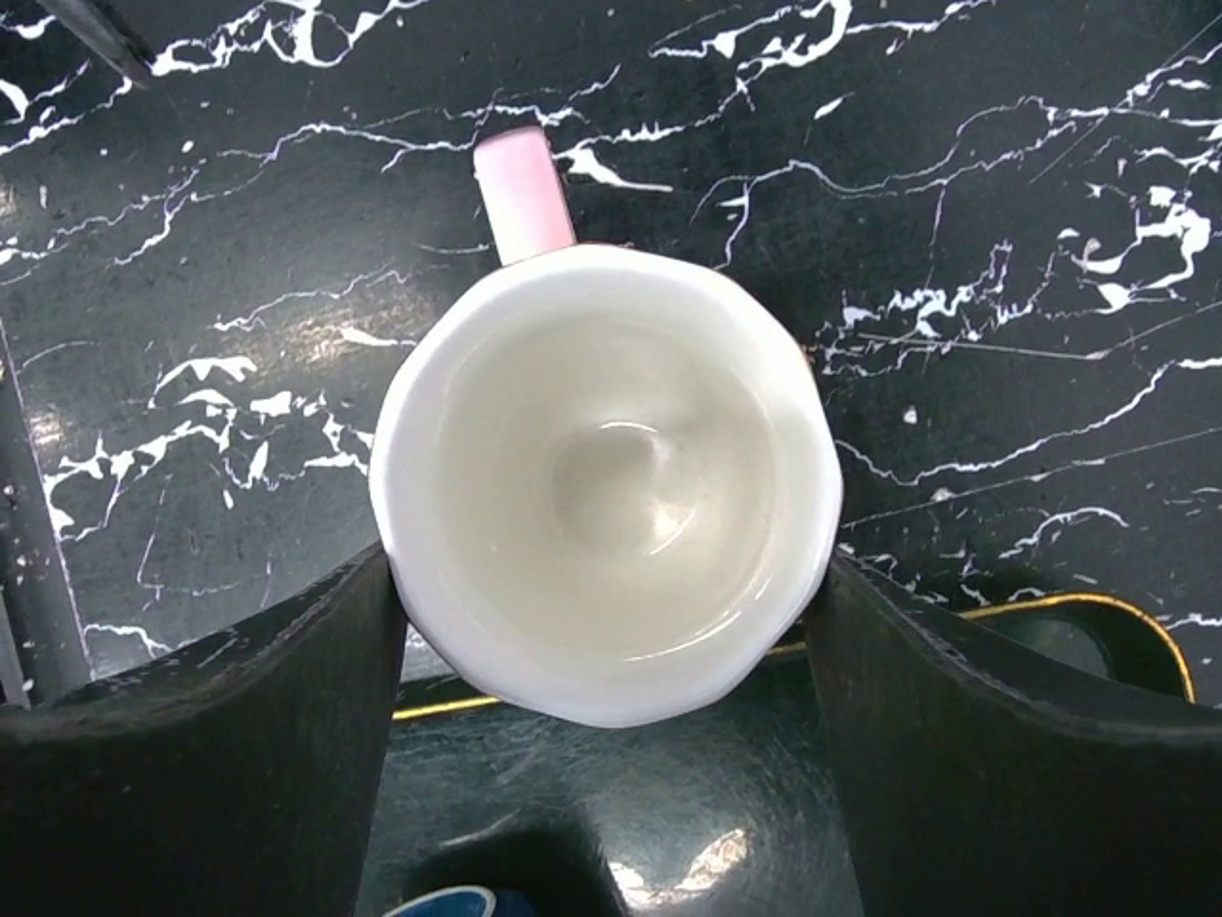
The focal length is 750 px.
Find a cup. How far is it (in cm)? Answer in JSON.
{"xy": [604, 469], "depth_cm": 15.9}
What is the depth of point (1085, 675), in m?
0.081
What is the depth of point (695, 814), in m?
0.239
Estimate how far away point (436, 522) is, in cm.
13.2
